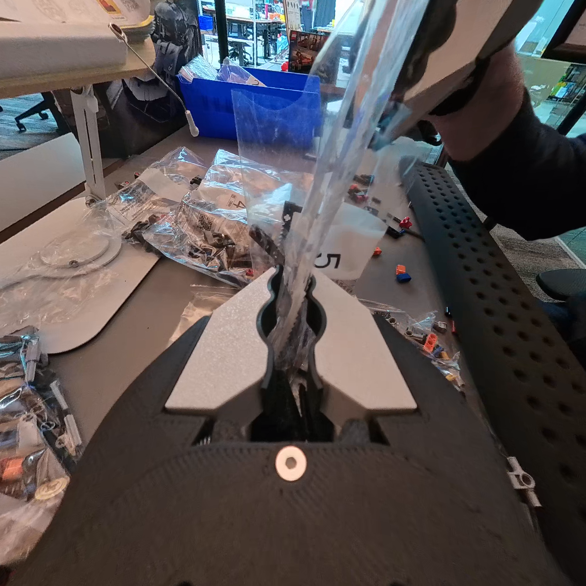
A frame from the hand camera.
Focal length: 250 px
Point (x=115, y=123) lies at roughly 40.8cm from the camera.
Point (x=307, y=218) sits 10.7cm from the camera.
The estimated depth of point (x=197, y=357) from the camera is 7.7cm.
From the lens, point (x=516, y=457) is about 16.4cm away.
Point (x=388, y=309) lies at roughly 26.0cm from the camera.
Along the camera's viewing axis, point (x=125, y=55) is 21.4cm out.
